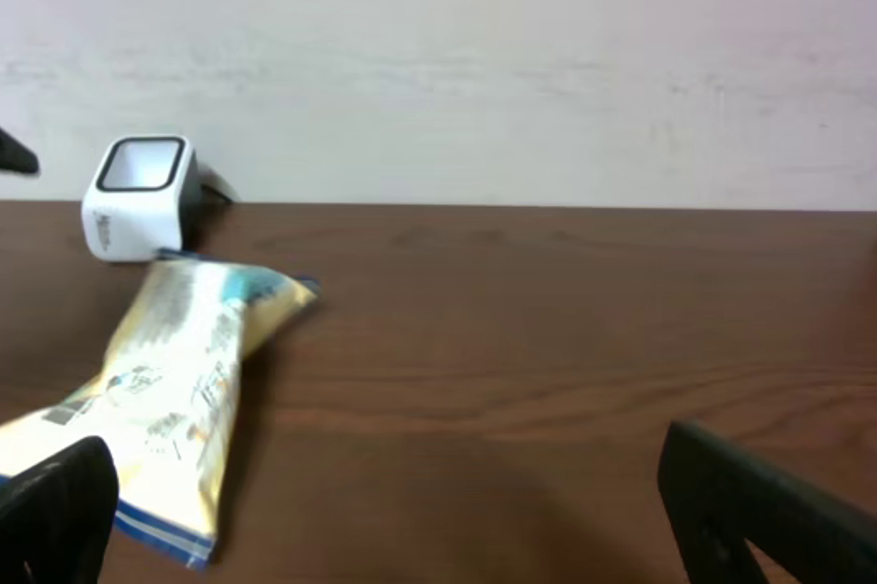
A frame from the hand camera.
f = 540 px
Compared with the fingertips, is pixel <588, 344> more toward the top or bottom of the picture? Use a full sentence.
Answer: Pixel <588, 344> is nearer the top of the picture than the fingertips.
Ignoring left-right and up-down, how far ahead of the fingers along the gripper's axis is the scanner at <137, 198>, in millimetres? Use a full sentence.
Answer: The along-axis distance from the fingertips to the scanner at <137, 198> works out to 387 millimetres.
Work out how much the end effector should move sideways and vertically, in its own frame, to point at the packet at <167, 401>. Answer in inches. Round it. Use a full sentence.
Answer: Move the gripper 4 inches to the left and 4 inches down.
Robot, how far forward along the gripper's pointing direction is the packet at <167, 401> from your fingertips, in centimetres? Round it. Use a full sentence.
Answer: Along where the gripper points, the separation between its tips and the packet at <167, 401> is 16 centimetres.
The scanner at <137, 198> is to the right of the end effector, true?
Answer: no
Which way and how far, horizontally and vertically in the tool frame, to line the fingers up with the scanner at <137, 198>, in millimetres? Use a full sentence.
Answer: It's 214 millimetres to the left and 55 millimetres down in the gripper's frame.
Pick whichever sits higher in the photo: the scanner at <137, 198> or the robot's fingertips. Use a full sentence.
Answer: The scanner at <137, 198> is higher in the photo.
